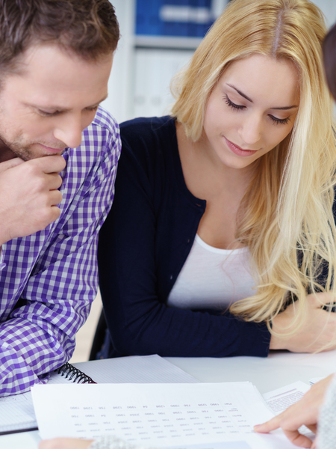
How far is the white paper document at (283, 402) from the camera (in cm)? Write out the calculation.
Endpoints: (301, 381), (301, 433)
True size ≈ 9.4 cm
Apparent size = 433 − 381 = 52 px
Focal length ≈ 520 px
Depth = focal length × true size ÷ apparent size = 520 × 9.4 ÷ 52 = 94.0 cm
